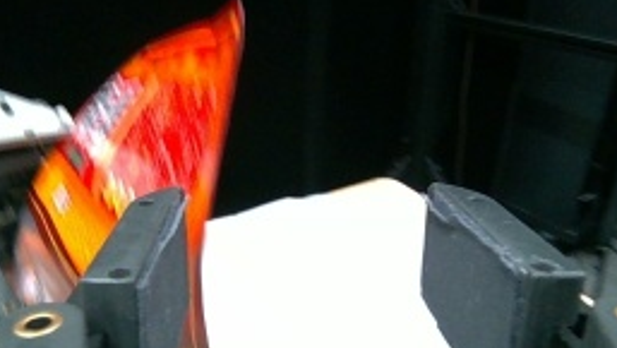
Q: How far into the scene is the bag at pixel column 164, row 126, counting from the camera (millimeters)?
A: Roughly 171 mm from the viewpoint.
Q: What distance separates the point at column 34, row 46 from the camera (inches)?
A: 43 in or so.
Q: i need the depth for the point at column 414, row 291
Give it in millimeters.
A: I'd say 535 mm.
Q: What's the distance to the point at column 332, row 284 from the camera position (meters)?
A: It's 0.54 m away.
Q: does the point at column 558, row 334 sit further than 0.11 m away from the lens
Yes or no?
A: No.
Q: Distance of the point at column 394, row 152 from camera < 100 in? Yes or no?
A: Yes.
